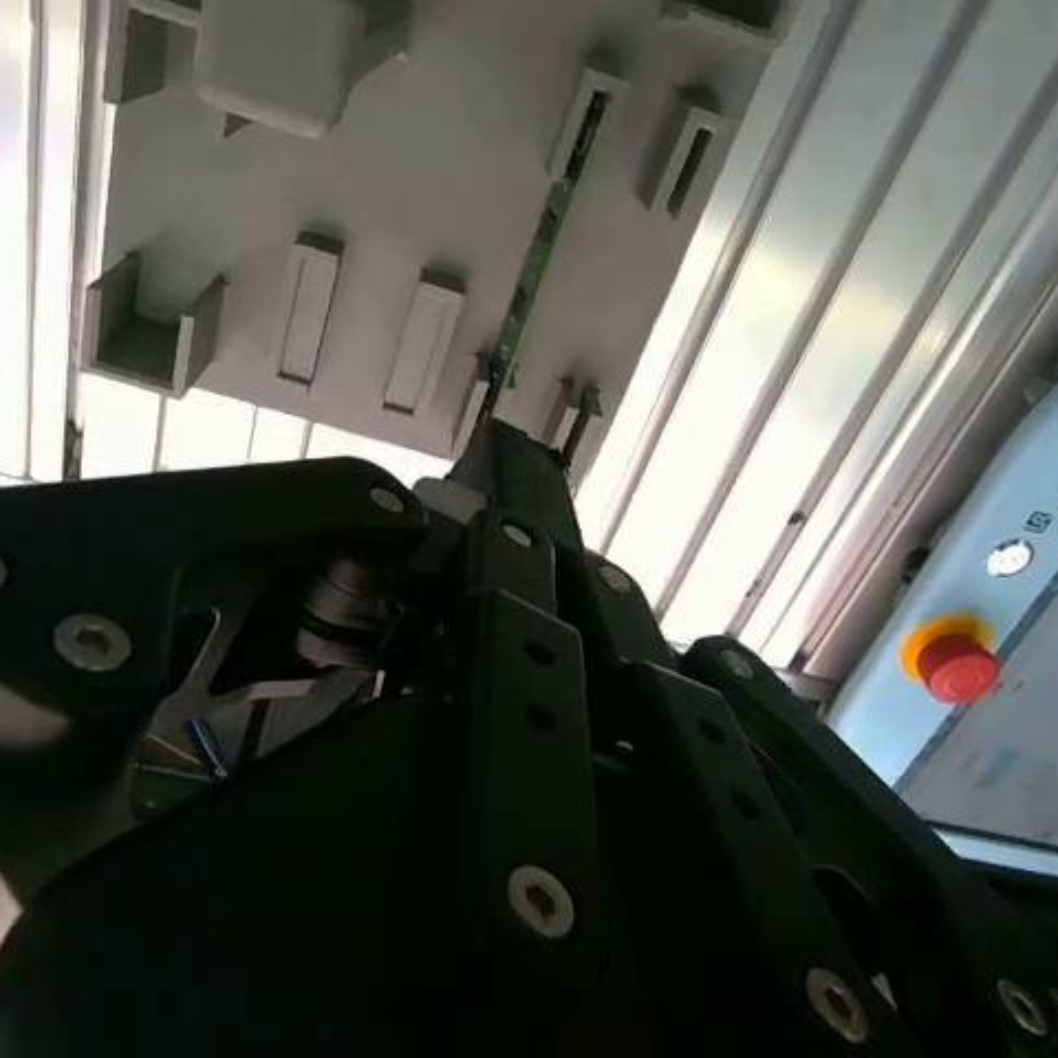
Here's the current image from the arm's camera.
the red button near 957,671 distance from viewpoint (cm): 36
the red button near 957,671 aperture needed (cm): 3
